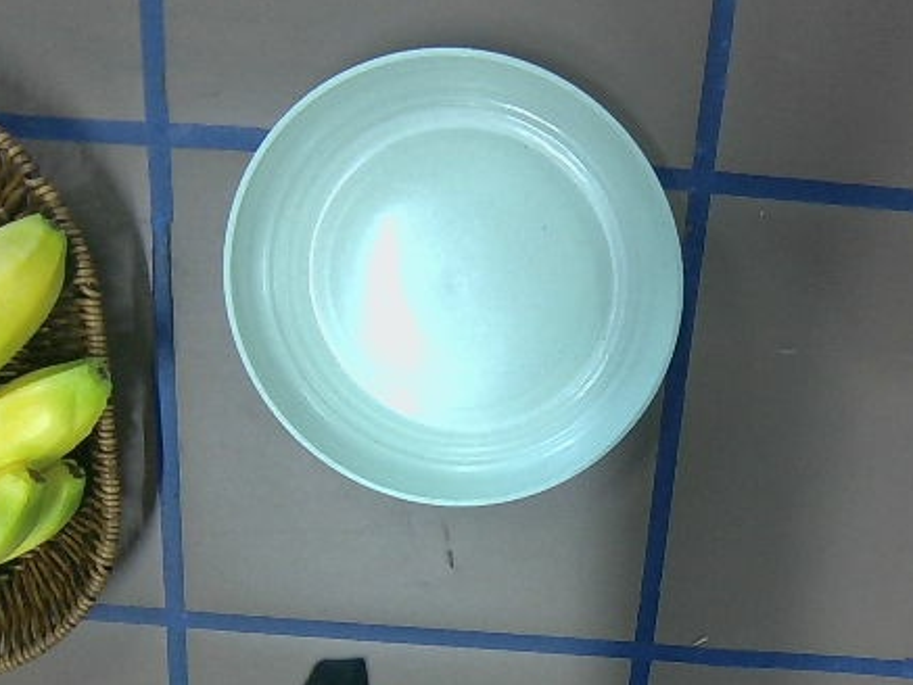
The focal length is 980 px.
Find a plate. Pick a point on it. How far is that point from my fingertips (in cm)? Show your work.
Where the fingertips would meet: at (661, 674), depth ≈ 15.9 cm
Plate: at (452, 272), depth ≈ 44.1 cm
Forward = object depth − fingertip depth = 44.1 − 15.9 = 28.2 cm
Right of the fingertips ≈ -7.4 cm
Down from the fingertips ≈ -11.3 cm
Total distance = √(forward² + right² + down²) = √(28.2² + (-7.4)² + (-11.3)²) = 31.3 cm
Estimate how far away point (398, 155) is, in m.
0.423
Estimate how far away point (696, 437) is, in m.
0.472
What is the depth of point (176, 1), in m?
0.410
